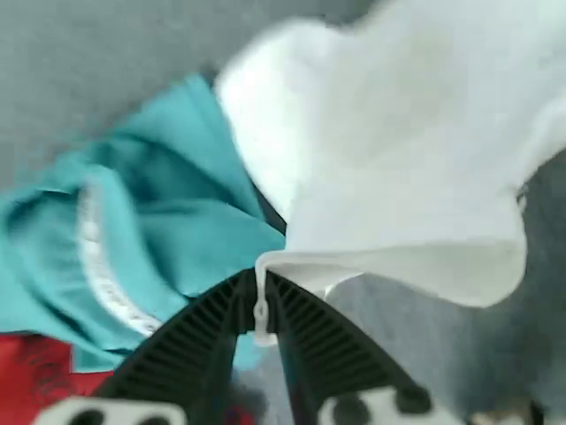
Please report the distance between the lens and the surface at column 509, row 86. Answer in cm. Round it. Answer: 22
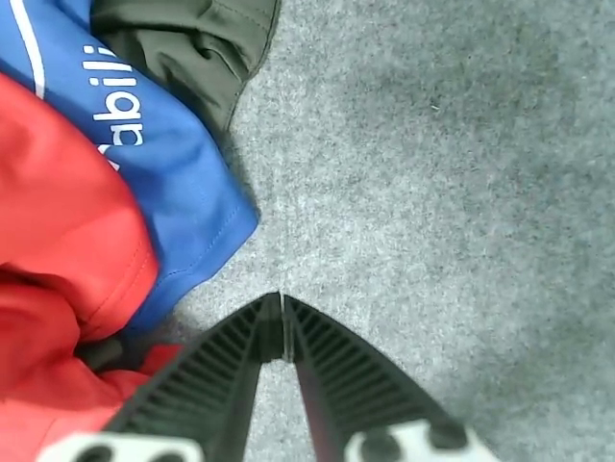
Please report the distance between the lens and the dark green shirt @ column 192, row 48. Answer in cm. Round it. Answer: 19
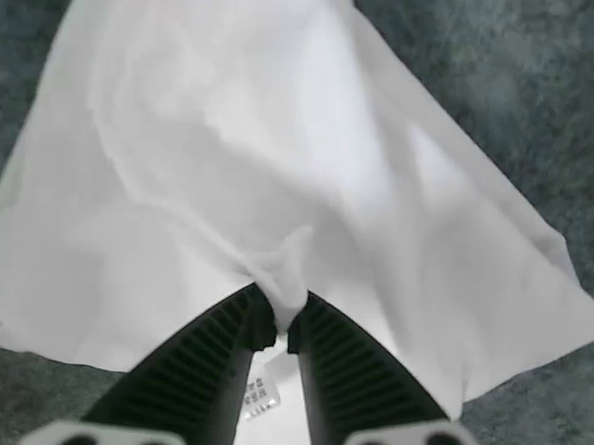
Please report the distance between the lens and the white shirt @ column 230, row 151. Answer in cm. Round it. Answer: 14
